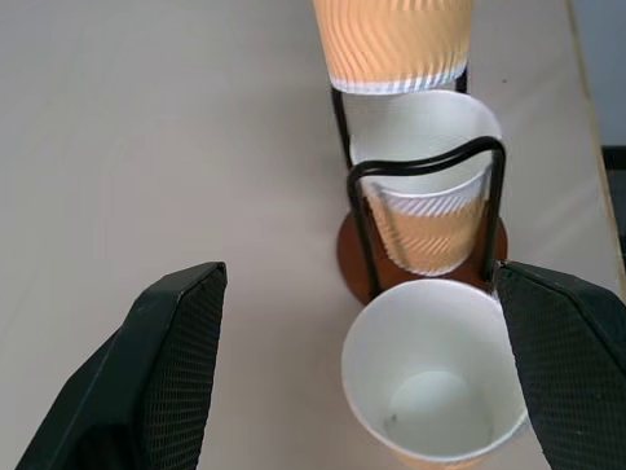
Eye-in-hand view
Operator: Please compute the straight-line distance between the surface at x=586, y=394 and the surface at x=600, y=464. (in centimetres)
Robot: 0.9 cm
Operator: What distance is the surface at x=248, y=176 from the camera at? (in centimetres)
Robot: 38.7 cm
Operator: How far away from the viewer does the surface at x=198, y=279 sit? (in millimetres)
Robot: 89 mm
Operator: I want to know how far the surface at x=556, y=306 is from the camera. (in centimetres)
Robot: 8.0 cm
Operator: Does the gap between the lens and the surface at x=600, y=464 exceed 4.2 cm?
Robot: yes
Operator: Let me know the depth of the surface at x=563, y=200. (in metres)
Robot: 0.321 m
